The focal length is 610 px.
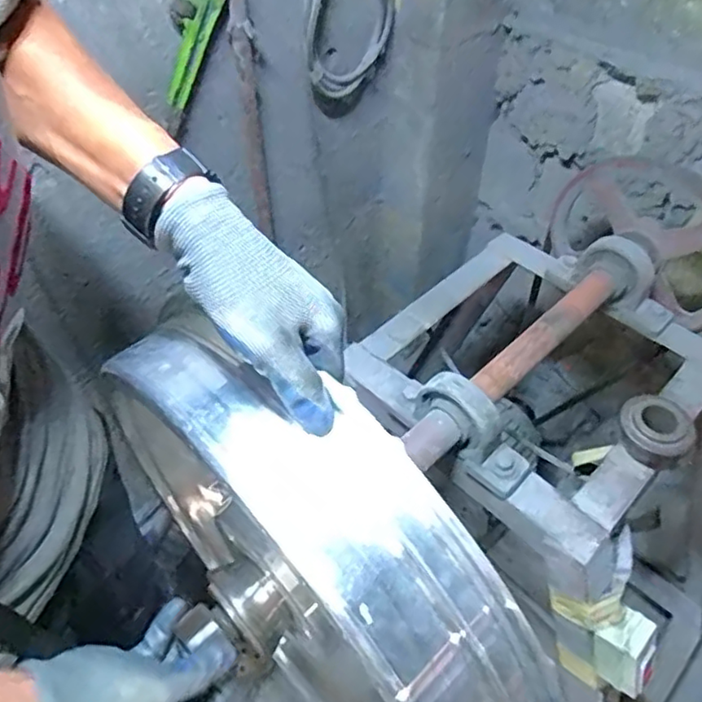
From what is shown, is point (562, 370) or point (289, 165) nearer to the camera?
point (289, 165)

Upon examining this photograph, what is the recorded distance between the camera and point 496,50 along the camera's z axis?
102.6 centimetres

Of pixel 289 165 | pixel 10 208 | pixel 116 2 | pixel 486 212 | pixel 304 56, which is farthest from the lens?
pixel 486 212

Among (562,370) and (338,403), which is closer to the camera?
(338,403)

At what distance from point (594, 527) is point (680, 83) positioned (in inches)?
26.37

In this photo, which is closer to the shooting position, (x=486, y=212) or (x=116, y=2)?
(x=116, y=2)

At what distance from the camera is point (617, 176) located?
80.5 cm

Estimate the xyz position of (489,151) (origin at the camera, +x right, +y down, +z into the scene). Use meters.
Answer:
(0.278, -0.397, 1.191)

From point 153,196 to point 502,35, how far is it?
86.5 cm

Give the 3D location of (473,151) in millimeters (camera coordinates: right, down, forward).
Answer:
(244, -398, 1187)

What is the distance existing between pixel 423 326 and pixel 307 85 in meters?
0.388

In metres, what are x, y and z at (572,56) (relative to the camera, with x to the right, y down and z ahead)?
(0.359, -0.477, 0.955)

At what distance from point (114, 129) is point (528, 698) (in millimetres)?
428

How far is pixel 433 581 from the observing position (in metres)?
0.370

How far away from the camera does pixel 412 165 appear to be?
3.729 feet

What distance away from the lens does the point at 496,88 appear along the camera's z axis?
108.2cm

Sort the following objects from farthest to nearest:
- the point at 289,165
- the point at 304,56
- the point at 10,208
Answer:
1. the point at 289,165
2. the point at 304,56
3. the point at 10,208

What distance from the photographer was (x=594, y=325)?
51.74 inches

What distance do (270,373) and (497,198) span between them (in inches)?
39.17

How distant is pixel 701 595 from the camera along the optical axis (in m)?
1.060

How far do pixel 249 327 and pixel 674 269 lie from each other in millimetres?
907

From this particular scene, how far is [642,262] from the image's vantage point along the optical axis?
0.785 meters

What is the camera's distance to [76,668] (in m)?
0.451
